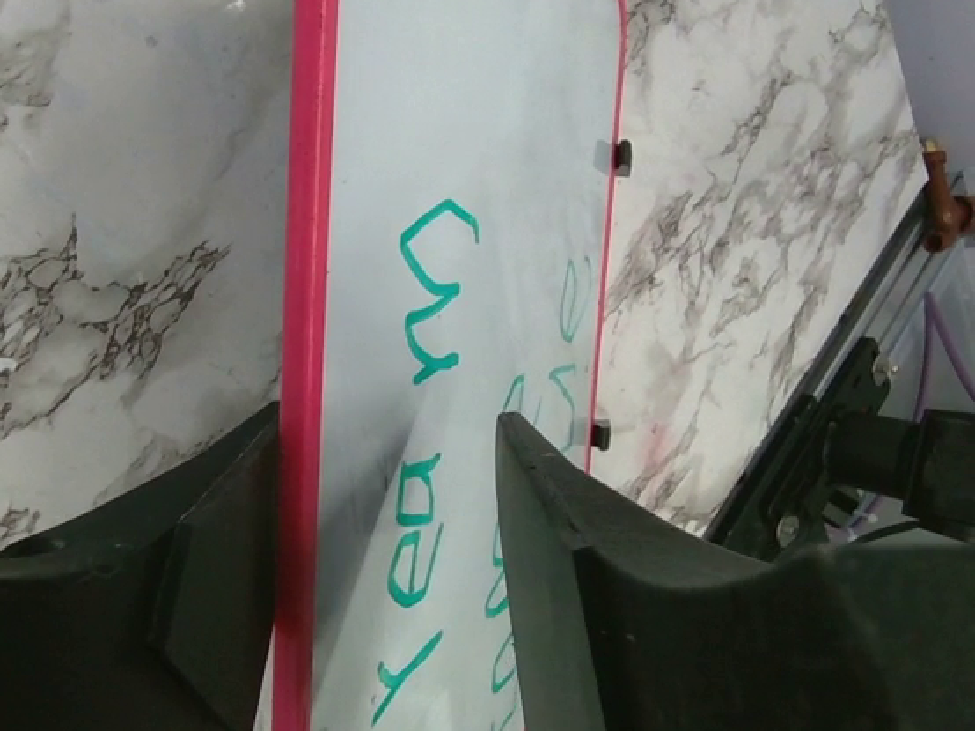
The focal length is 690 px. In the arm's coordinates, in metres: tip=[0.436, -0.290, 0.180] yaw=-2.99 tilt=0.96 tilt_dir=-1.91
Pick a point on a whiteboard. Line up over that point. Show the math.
Whiteboard: pixel (460, 34)
Where the gripper would land: (389, 427)
Gap right in the image ≈ 0.025 m
Gap up in the image ≈ 0.090 m
Image right, in the arm's axes = (cos(yaw), sin(yaw)) = (cos(-2.99), sin(-2.99)) = (-0.989, -0.151)
Image up, in the arm's axes = (-sin(yaw), cos(yaw)) = (0.151, -0.989)
Move = gap right × image right + gap up × image up = 0.025 × (-0.989, -0.151) + 0.090 × (0.151, -0.989) = (-0.011, -0.093) m
Goal = tip + move = (0.436, -0.290) + (-0.011, -0.093) = (0.425, -0.383) m
Distance to move = √((-0.011)² + (-0.093)²) = 0.094 m
Lined up to begin with (within 0.02 m)? 0.094 ≥ 0.02, so no
